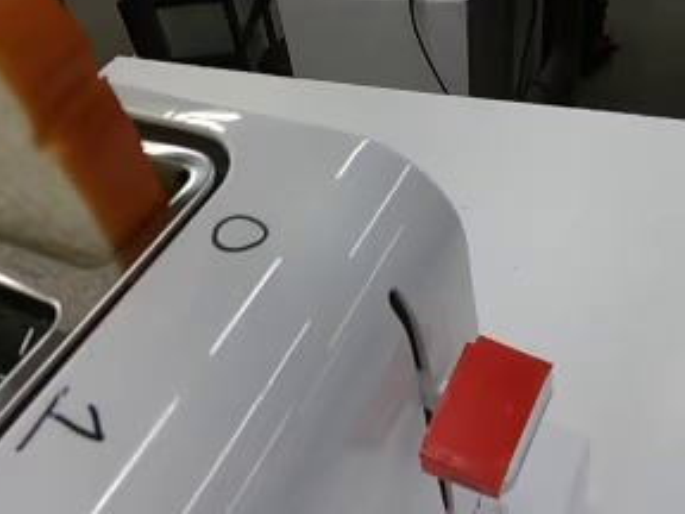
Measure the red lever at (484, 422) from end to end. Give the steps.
Physical span ~ 3.4 cm
Opposite edges: (458, 483), (516, 350)
Span in the image = sqrt((516 - 458)**2 + (483 - 350)**2) = 145 px
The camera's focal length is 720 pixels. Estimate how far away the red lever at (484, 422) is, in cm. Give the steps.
Distance = focal length * physical span / span in the image = 720 * 3.4 / 145 = 16.9 cm
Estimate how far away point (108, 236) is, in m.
0.17
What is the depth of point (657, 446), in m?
0.34
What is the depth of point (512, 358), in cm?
17.1
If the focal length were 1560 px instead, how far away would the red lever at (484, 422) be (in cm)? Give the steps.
Distance = focal length * physical span / span in the image = 1560 * 3.4 / 145 = 36.6 cm
